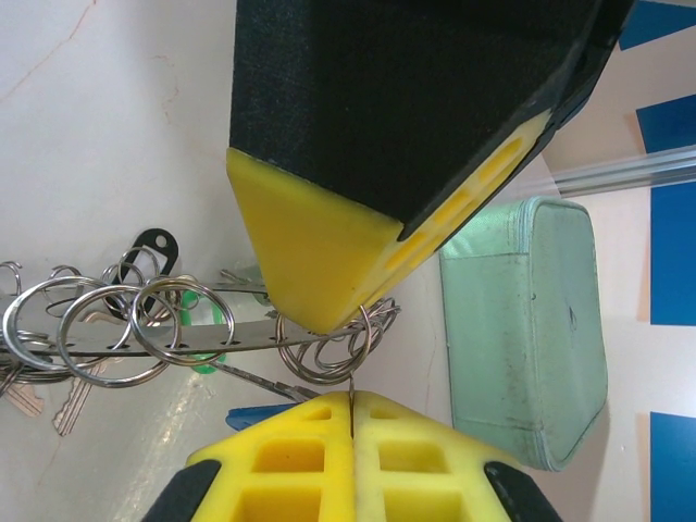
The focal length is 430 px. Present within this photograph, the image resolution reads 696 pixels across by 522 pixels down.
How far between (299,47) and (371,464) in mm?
61

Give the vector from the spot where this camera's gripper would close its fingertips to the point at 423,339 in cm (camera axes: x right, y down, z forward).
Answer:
(7.0, 3.9, 30.0)

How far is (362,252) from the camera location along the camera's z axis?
67 millimetres

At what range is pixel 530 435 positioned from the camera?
1.221 ft

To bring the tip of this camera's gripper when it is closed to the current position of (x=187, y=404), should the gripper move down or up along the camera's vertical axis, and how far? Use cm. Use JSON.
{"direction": "down", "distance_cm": 4.1}

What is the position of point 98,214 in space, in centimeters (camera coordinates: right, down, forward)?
(-11.5, -2.1, 19.6)

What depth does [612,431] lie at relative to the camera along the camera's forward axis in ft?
1.848

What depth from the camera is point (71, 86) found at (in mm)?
191

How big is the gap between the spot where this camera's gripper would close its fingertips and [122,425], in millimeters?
155

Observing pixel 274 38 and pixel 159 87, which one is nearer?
pixel 274 38

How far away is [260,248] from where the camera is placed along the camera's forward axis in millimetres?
83

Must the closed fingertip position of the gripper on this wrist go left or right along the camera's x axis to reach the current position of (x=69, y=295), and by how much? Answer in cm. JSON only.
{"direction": "left", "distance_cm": 12.0}

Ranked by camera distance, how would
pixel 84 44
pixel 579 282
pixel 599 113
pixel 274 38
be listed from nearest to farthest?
pixel 274 38 < pixel 84 44 < pixel 579 282 < pixel 599 113

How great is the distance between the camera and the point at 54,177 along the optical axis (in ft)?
0.606

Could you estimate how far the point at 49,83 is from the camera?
0.185 m

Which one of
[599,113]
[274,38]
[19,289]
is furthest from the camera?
[599,113]

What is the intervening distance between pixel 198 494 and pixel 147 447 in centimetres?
17.9

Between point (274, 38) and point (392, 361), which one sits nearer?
point (274, 38)

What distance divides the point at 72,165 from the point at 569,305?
446mm

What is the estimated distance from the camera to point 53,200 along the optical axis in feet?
0.603

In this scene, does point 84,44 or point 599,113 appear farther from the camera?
point 599,113

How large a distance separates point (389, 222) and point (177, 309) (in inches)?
6.79

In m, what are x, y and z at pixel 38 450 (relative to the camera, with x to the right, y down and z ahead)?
(-0.126, 0.078, 0.174)

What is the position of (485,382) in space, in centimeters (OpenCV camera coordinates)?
(12.9, 11.2, 39.4)

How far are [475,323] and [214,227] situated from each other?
0.857 ft

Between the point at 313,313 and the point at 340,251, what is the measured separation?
2.5 cm

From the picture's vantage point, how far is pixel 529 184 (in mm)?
637
